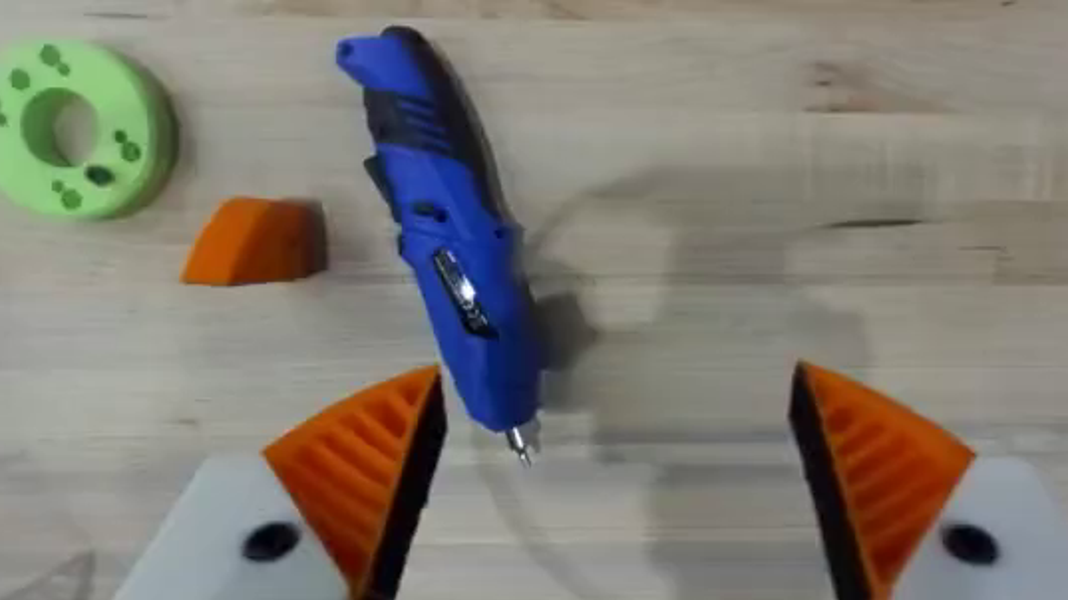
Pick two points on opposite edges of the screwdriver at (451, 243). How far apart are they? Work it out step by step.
Real size ≈ 5.7 cm
Edges: (405, 261), (513, 220)
Size in pixels = √((513 − 405)² + (261 − 220)²) = 116 px
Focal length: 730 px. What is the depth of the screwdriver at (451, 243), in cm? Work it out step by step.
Depth = focal length × real size ÷ size in pixels = 730 × 5.7 ÷ 116 = 35.9 cm
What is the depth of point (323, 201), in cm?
38.2
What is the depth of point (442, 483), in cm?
40.4
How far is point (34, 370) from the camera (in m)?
0.389
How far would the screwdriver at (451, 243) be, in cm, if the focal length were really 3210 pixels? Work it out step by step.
Depth = focal length × real size ÷ size in pixels = 3210 × 5.7 ÷ 116 = 157.7 cm
